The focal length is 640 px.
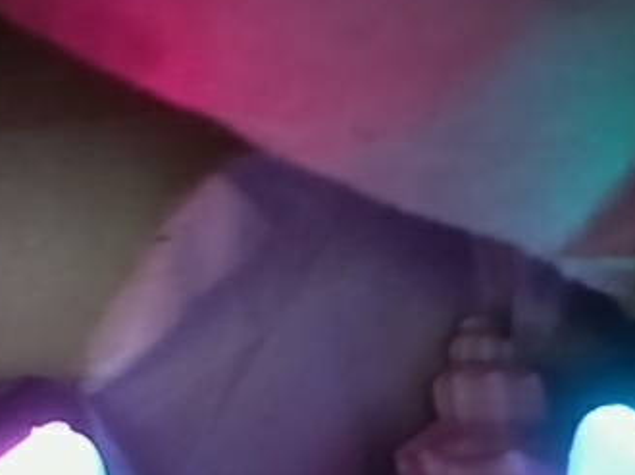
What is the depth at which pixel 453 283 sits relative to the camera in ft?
0.296

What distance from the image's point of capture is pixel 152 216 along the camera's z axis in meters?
0.088

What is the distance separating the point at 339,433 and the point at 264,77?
0.050 m

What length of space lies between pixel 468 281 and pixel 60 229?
0.057 metres

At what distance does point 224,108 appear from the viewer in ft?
0.295

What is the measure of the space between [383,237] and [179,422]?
37mm

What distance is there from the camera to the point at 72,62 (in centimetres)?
8.7

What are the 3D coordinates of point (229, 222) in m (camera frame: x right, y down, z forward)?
(-0.012, -0.002, 0.088)

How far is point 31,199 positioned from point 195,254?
0.024m

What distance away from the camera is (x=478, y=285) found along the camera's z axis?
3.57 inches

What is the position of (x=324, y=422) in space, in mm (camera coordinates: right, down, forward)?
(1, 25, 86)

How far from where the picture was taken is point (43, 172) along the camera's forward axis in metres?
0.086

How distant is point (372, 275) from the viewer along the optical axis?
8.8 centimetres

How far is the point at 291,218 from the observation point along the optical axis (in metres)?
0.088

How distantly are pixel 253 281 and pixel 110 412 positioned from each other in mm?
25

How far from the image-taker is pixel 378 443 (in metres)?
0.087

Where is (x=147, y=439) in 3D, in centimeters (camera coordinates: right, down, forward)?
(-2.2, 2.6, 8.2)

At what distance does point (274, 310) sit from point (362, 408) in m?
0.018
